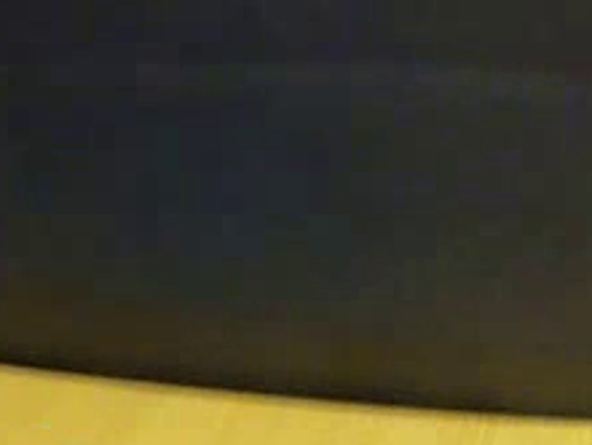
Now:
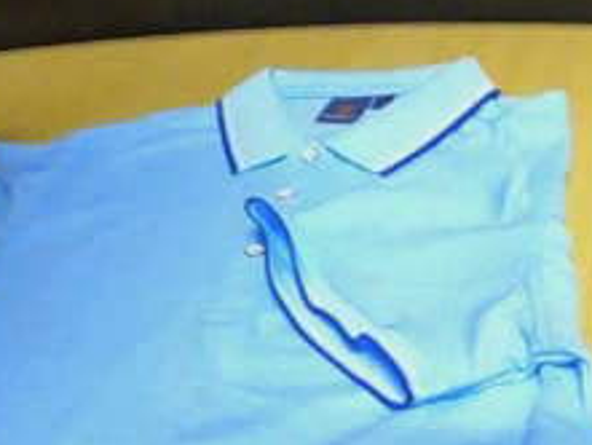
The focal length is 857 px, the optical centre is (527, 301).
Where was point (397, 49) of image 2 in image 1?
[170, 443]
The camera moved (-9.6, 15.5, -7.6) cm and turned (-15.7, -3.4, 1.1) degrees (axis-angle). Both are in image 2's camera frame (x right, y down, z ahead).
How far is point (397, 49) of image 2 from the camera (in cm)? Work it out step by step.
Match in image 1: (170, 443)
Lens distortion: too large to triangulate
Estimated depth ~ 57.3 cm
